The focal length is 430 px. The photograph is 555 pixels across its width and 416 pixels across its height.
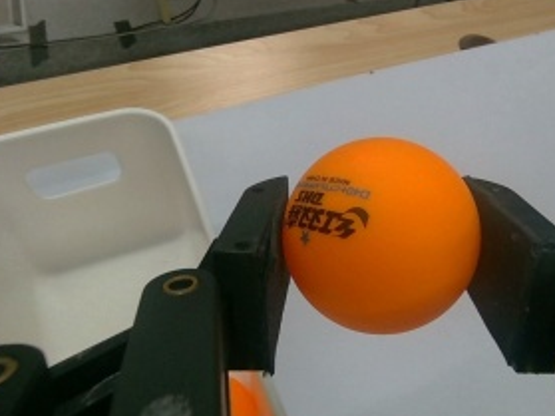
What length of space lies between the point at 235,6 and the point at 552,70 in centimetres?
141.5

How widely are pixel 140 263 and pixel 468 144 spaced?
10.06 inches

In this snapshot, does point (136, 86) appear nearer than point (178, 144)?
No

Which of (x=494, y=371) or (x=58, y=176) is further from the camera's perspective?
(x=58, y=176)

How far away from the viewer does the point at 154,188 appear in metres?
0.246

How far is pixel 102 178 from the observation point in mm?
313

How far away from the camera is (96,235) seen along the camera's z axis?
258mm

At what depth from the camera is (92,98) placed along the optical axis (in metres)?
0.385

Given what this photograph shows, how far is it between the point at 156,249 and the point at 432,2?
5.653 feet

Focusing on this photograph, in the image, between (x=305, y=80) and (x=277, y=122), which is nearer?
(x=277, y=122)

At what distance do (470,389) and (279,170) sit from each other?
187 mm

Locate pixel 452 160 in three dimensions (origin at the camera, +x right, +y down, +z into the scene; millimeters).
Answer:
(135, -37, 320)

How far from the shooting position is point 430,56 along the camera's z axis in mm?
424

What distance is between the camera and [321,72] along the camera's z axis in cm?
40.6

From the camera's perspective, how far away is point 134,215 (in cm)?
25.7

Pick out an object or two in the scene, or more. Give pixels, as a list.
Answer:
- orange ball [380,237]

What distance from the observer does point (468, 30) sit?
0.450 metres

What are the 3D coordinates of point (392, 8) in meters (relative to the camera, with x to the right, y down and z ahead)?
(0.443, -0.764, 1.608)
